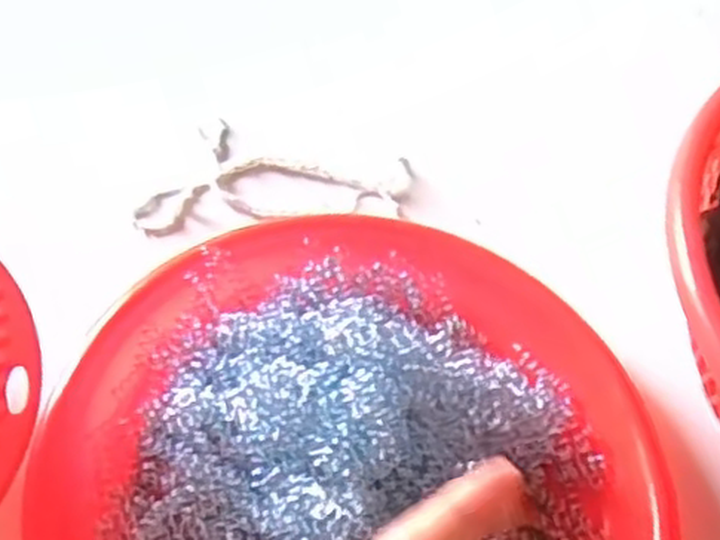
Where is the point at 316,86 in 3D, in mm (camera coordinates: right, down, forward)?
(-22, -95, 453)

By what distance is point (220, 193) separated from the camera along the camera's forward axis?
408mm

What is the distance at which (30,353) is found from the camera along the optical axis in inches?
10.29

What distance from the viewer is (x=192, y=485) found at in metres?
0.312

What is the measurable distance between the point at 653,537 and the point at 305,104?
0.845 ft

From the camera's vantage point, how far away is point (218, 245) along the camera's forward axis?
14.18 inches

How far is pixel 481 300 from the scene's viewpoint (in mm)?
377

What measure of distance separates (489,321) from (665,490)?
0.095 m

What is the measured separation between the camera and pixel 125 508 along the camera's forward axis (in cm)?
31.6

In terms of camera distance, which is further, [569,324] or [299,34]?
[299,34]

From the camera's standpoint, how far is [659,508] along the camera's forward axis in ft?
1.067

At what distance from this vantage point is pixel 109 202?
399 mm

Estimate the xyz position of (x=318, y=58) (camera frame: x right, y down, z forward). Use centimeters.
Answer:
(-2.2, -11.3, 46.5)

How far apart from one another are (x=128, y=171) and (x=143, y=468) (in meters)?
0.155

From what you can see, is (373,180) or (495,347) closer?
(495,347)

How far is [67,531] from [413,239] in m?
0.182

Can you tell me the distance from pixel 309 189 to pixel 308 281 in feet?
0.228

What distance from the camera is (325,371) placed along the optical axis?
1.119ft

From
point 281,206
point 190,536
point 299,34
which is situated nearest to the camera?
point 190,536

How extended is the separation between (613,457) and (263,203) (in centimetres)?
18.9

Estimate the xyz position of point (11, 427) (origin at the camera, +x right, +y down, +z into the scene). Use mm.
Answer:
(-101, 46, 248)

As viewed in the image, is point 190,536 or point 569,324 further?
point 569,324

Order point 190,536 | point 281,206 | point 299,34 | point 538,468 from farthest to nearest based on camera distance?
point 299,34 > point 281,206 > point 538,468 > point 190,536
